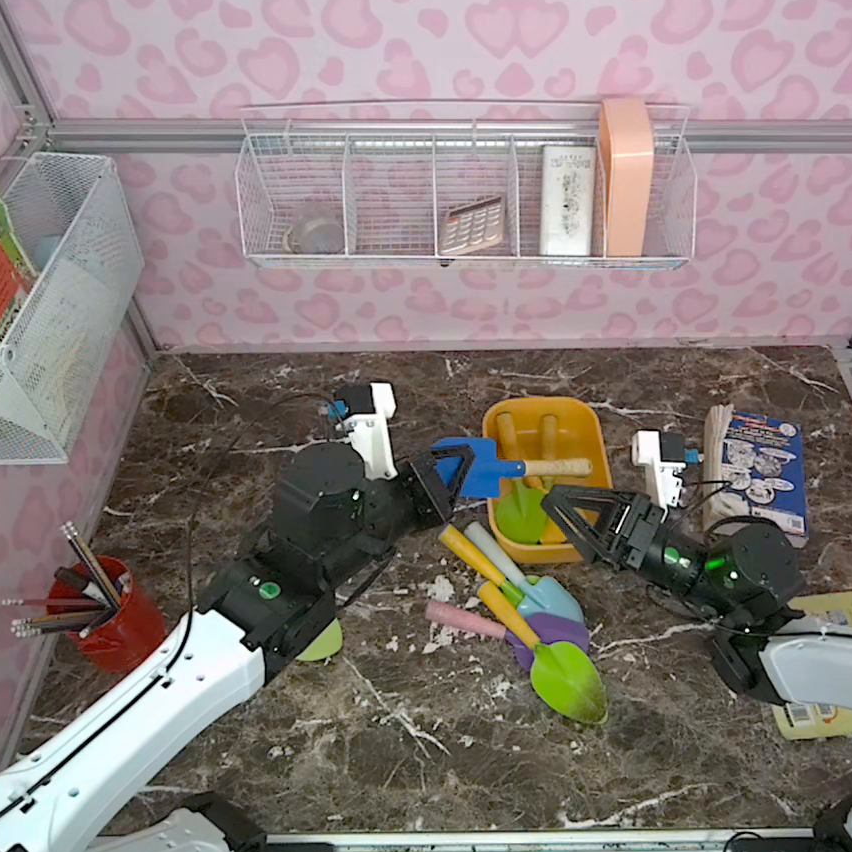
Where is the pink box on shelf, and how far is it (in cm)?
(627, 147), 82.8 cm
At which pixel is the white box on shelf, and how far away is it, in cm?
(568, 172), 93.7 cm
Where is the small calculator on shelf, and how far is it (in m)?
(479, 224), 0.955 m
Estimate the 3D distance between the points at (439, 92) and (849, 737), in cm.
90.7
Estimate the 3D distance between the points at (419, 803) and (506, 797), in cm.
9.4
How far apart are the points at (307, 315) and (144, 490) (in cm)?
37.4
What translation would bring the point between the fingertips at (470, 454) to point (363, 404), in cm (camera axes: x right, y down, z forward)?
-9.7, -4.9, -6.2
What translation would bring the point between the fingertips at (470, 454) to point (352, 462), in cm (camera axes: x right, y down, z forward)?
-9.1, -0.4, -16.7
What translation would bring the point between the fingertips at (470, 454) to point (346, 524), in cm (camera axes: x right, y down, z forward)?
-9.5, 4.4, -16.6
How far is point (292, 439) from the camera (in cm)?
112.2
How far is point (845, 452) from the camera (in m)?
1.099
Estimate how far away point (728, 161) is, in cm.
102.6
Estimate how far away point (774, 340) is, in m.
1.269
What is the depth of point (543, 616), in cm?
91.0
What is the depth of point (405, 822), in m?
0.793
